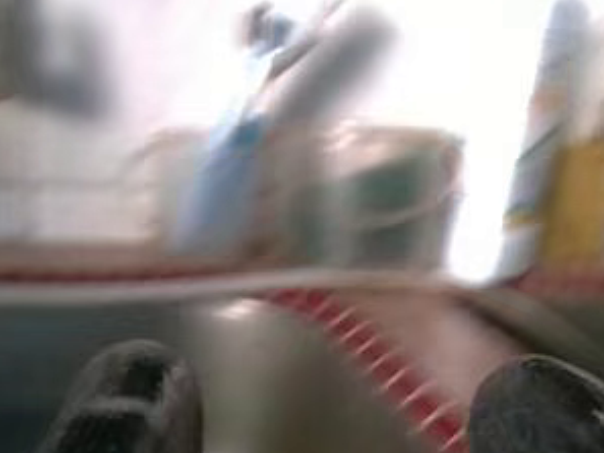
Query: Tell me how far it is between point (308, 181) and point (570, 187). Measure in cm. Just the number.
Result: 24.0
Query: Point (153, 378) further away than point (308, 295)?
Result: no
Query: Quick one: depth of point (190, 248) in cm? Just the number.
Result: 51.8
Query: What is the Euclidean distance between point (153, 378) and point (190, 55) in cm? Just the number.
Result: 47.8
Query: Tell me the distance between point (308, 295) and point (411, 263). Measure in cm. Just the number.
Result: 7.0
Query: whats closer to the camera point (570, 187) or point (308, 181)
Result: point (308, 181)
